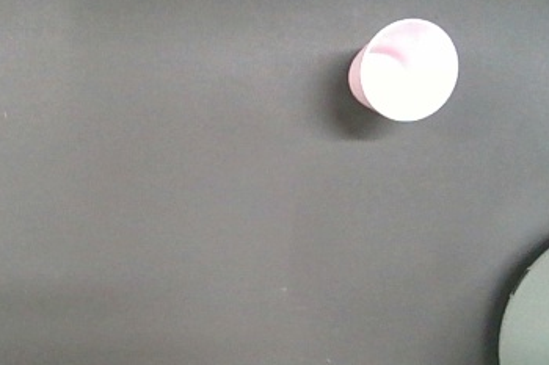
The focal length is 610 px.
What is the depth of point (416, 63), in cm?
49.8
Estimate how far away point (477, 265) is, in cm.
57.9
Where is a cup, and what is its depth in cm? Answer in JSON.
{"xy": [402, 75], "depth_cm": 51.0}
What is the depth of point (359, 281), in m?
0.583
